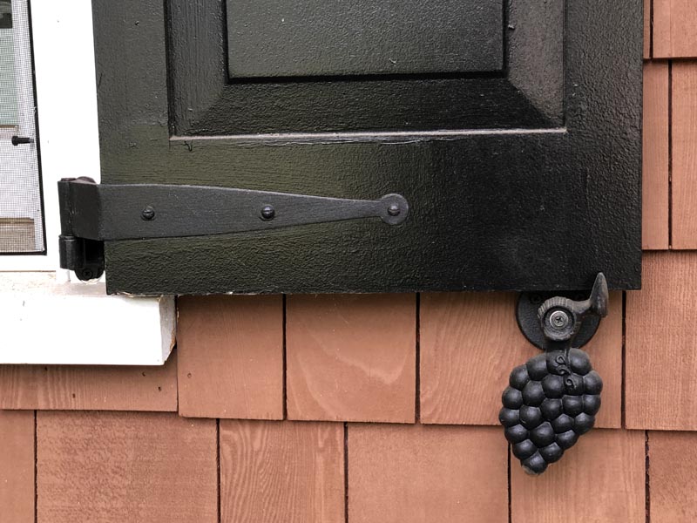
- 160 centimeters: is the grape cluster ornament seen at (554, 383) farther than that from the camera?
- No
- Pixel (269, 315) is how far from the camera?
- It's 76.2 centimeters away.
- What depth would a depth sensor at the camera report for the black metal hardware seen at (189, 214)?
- About 70.9 centimeters.
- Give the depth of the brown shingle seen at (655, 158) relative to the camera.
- Looks like 72.3 centimeters.
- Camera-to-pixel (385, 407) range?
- 75.9 centimeters, roughly.
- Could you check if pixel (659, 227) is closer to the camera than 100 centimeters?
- Yes
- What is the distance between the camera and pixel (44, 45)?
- Somewhere near 77.7 centimeters.
